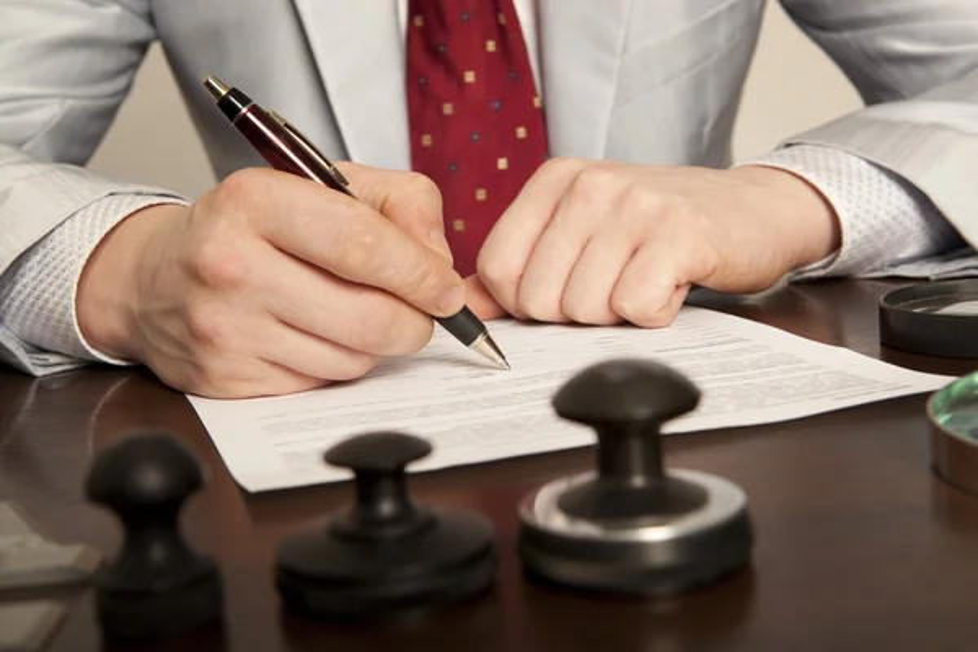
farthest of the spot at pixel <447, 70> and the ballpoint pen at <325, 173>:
The spot at pixel <447, 70>
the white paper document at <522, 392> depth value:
68.9 centimetres
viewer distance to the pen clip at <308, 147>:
74.9 centimetres
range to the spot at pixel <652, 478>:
51.7 centimetres
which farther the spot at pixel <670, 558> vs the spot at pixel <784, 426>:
The spot at pixel <784, 426>
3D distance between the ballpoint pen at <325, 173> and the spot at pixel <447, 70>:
32.5 centimetres
